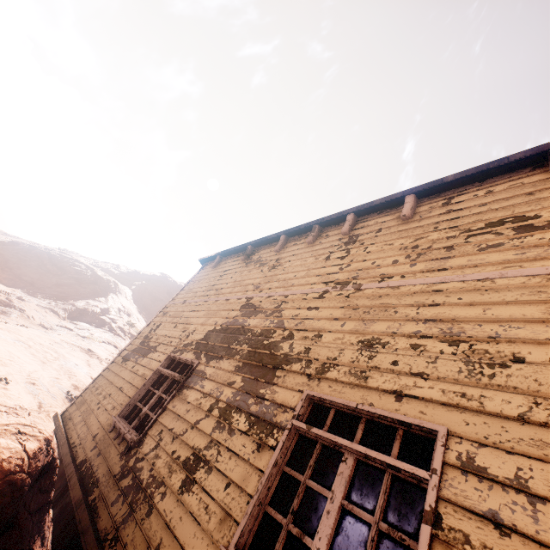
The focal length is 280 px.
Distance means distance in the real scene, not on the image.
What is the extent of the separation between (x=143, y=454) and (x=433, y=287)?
4508 millimetres

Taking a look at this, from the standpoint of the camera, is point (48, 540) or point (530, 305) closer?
point (530, 305)

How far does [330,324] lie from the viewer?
3.71m

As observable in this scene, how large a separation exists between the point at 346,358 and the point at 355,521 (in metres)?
11.0

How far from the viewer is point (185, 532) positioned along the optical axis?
8.73 ft

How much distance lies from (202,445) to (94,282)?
33.9 meters

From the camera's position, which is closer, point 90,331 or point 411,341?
point 411,341

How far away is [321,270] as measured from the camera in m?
4.96

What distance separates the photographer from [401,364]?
8.70 ft

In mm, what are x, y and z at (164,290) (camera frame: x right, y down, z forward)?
(-18986, 2733, 47281)

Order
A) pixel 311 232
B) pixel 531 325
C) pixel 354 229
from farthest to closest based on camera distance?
pixel 311 232, pixel 354 229, pixel 531 325

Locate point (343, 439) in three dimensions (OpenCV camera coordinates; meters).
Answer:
(0.60, 1.44, 2.41)

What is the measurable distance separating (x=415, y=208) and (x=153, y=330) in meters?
7.36

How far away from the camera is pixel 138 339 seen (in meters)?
8.30

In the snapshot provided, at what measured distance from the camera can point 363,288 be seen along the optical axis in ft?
12.7

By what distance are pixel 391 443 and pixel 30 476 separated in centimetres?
308

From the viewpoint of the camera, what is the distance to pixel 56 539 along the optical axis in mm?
3852

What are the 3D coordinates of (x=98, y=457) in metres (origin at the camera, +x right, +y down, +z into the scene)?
(-2.96, 3.06, 4.60)

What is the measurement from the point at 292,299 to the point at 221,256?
5.30 metres

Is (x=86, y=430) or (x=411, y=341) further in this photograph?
(x=86, y=430)

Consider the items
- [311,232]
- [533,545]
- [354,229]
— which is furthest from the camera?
[311,232]

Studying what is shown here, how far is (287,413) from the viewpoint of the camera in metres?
3.02

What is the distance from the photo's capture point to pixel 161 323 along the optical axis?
8117 mm
